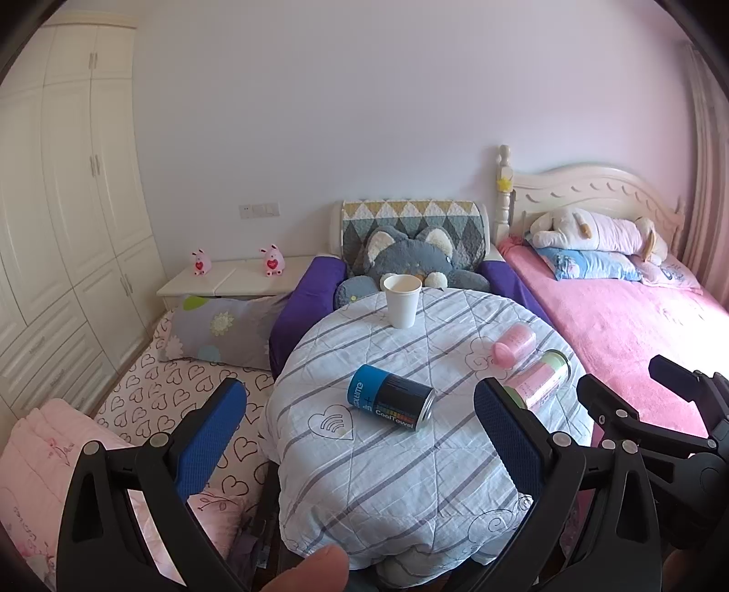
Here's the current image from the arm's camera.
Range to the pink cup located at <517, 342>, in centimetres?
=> 41.5 cm
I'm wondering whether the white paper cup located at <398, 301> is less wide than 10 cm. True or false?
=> true
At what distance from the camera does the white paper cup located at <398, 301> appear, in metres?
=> 0.527 m
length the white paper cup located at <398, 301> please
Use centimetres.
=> 10.9 cm
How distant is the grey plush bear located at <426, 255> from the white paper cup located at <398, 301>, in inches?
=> 25.8 in
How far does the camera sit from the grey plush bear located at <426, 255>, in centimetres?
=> 112.3 cm
